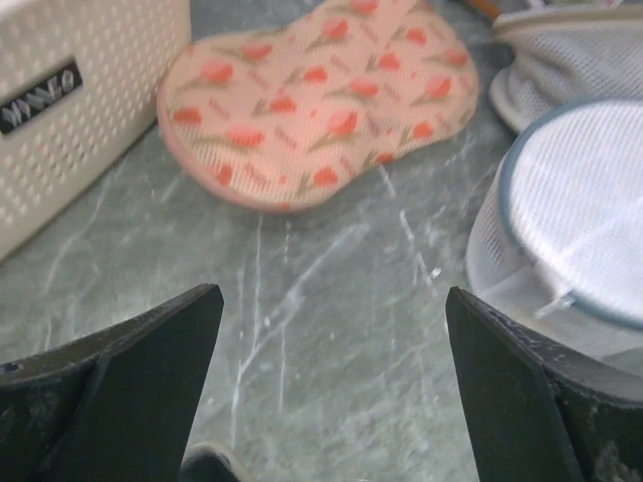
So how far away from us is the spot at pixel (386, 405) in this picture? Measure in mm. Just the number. 304
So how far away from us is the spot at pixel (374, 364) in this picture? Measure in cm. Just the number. 31.7
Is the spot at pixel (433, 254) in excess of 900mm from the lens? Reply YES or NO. NO
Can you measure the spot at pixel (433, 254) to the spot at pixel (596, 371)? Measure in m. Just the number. 0.297
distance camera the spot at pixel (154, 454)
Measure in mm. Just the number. 105
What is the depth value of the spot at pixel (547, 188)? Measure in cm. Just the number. 26.2
